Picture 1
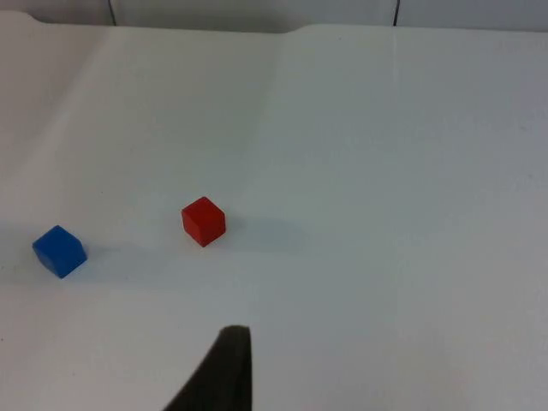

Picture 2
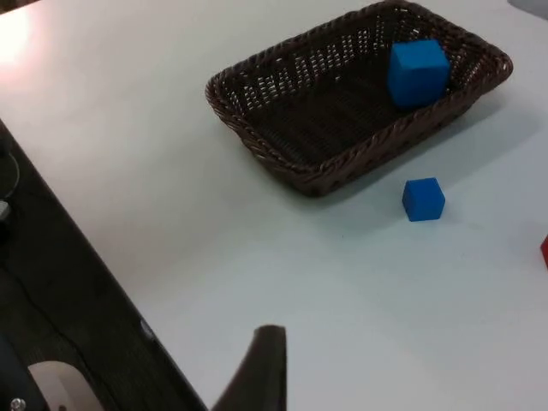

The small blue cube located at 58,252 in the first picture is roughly 3.8 centimetres across.
